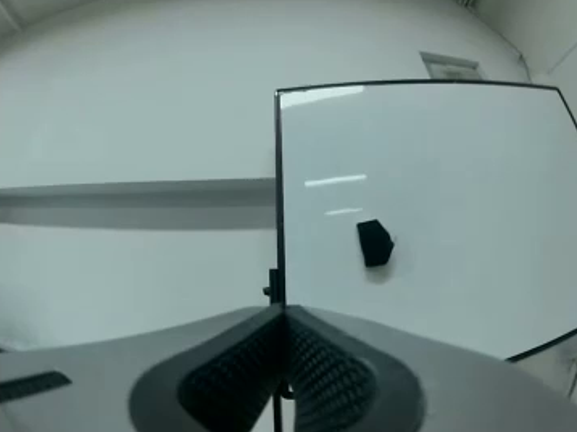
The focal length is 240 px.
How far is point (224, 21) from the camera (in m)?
1.230
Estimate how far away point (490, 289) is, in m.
0.493
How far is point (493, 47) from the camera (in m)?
1.328
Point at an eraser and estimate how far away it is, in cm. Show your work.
Pixel: (374, 244)
Endpoints: (370, 219), (382, 266)
Span in the image = sqrt((382 - 370)^2 + (266 - 219)^2) = 49 px
Physical span: about 11.8 cm
Depth = focal length * physical span / span in the image = 240 * 11.8 / 49 = 57.8 cm
